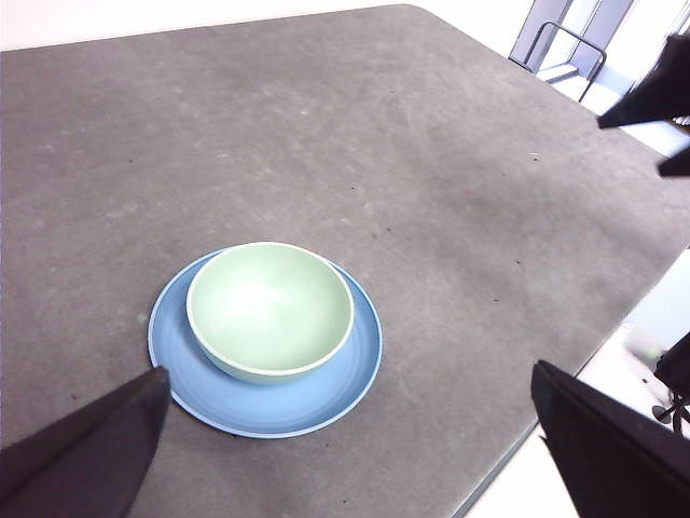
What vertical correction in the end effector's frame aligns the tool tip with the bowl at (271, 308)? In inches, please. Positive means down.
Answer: 5.5
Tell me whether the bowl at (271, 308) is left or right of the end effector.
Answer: left
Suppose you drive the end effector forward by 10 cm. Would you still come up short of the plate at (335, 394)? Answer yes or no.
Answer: yes
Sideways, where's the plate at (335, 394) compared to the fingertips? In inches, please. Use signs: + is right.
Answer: -0.6
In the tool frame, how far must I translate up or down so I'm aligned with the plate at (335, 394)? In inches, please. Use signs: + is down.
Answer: 7.2
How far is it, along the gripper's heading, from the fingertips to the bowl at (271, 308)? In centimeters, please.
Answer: 32.2
